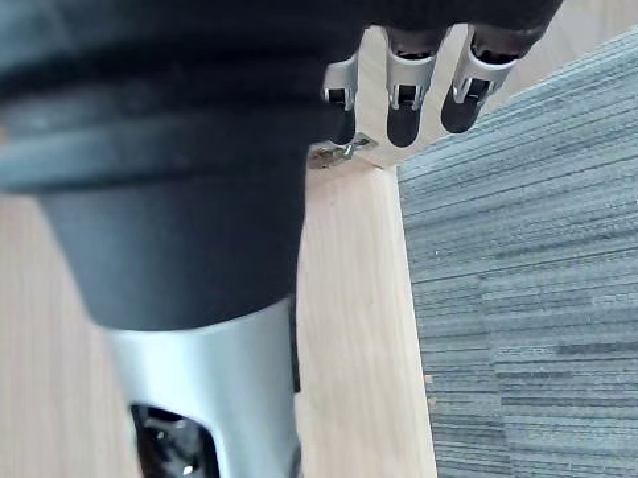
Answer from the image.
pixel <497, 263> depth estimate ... 0.580 m
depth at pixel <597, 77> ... 0.516 m
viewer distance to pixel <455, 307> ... 0.613 m
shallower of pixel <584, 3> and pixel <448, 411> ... pixel <584, 3>
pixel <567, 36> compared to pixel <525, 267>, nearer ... pixel <567, 36>
